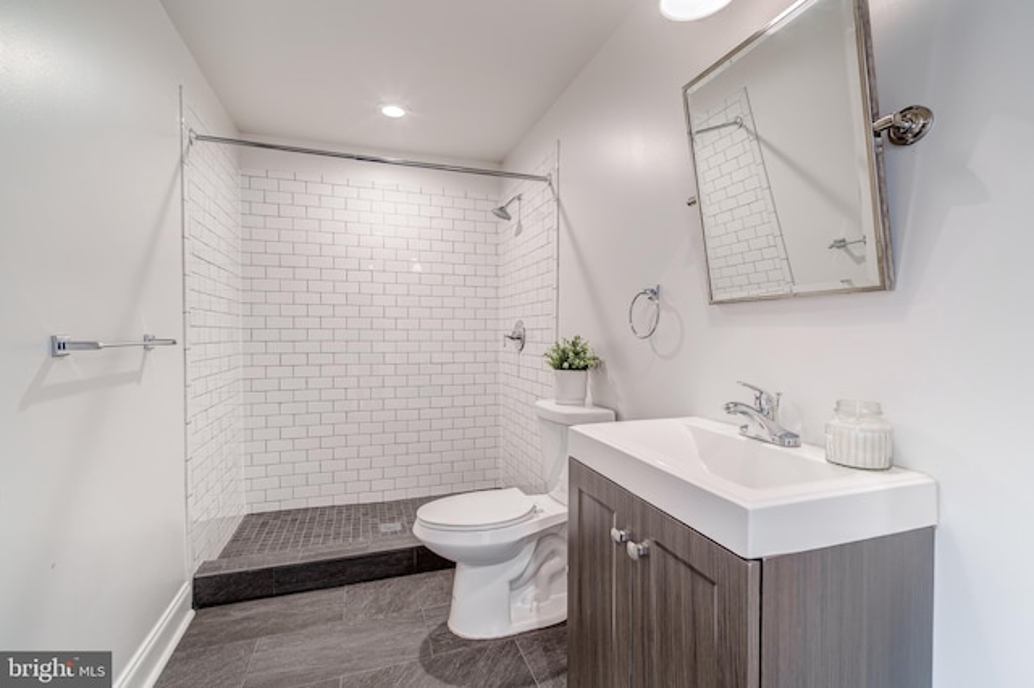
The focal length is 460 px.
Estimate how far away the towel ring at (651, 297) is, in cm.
177.9
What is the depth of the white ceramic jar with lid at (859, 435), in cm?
99.3
